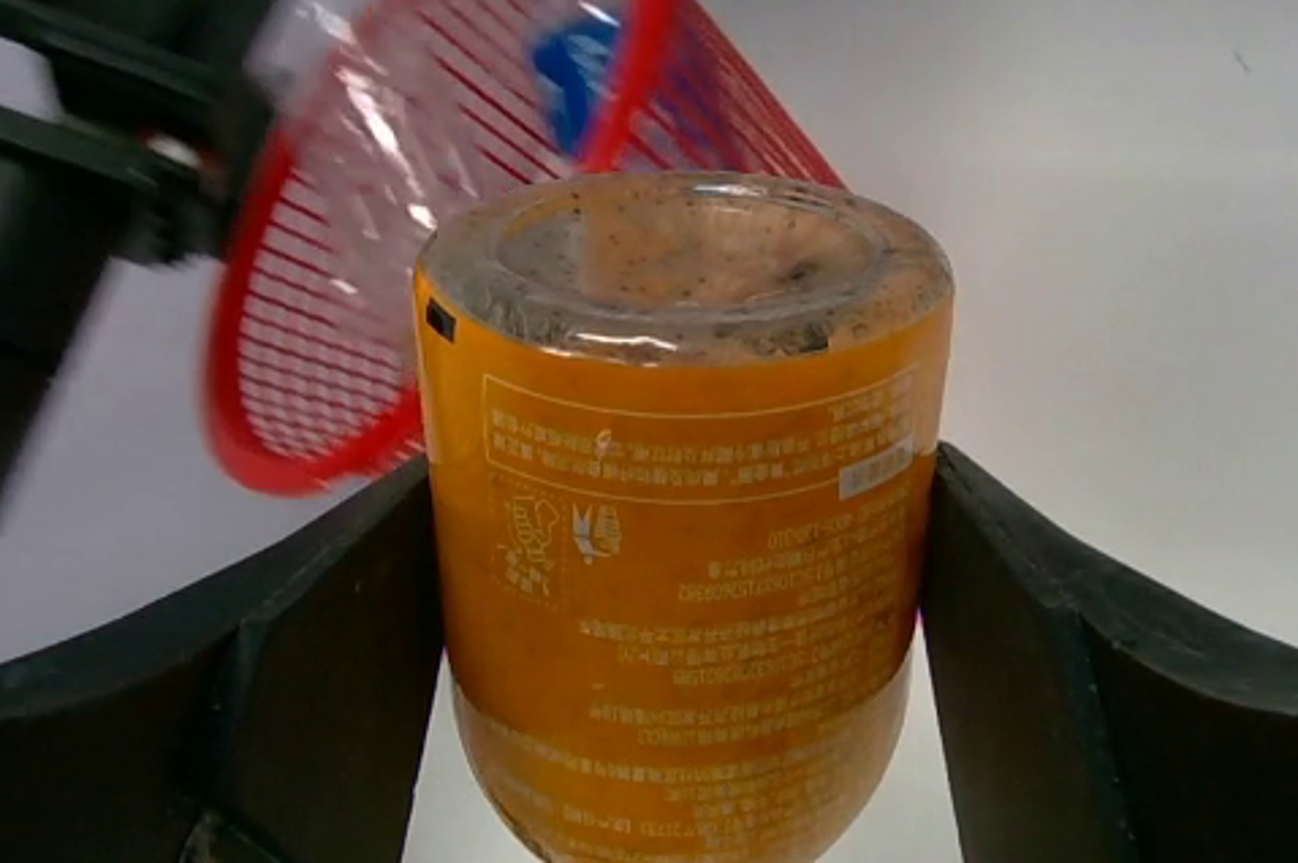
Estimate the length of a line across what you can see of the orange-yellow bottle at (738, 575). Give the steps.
Physical span ~ 5.4 cm
Endpoints: (443, 575), (919, 575)
Span in pixels = 919 - 443 = 476 px
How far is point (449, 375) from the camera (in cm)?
11.0
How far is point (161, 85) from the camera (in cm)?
30.7
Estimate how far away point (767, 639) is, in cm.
11.0
